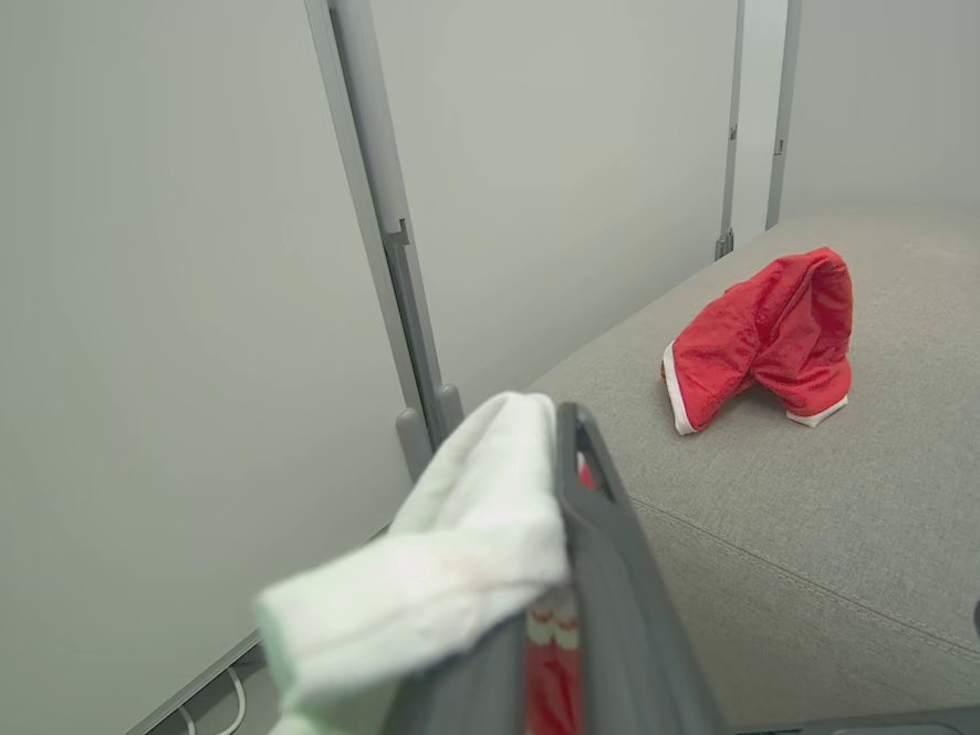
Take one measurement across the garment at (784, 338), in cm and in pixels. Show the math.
Physical size ~ 16.3 cm
Edges: (667, 346), (850, 335)
Apparent size = sqrt((850 - 667)**2 + (346 - 335)**2) = 183 px
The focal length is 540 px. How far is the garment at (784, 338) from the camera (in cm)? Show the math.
Distance from the camera = focal length * physical size / apparent size = 540 * 16.3 / 183 = 48.1 cm
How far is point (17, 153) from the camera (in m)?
0.401
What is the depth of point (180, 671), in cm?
60.9
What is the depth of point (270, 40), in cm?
52.8
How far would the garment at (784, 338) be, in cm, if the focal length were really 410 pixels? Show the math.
Distance from the camera = focal length * physical size / apparent size = 410 * 16.3 / 183 = 36.5 cm
